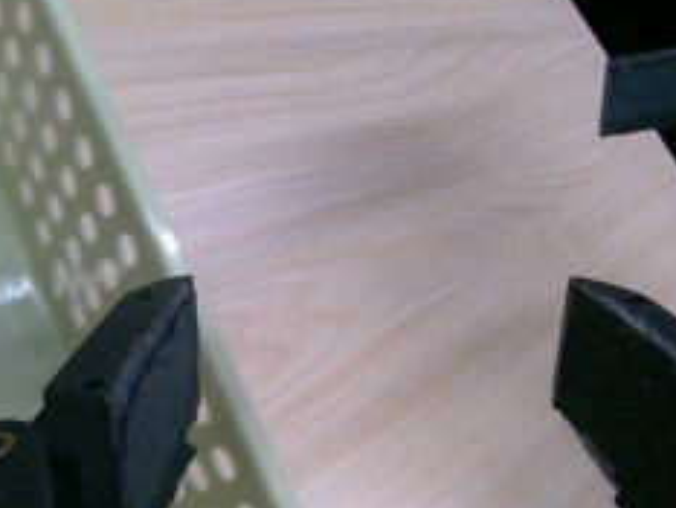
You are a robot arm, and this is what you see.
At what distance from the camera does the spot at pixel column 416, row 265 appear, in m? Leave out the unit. 0.32
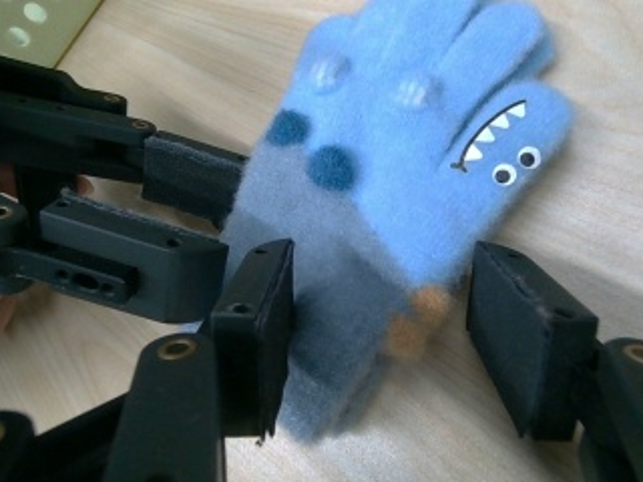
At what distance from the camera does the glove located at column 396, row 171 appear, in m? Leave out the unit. 0.12
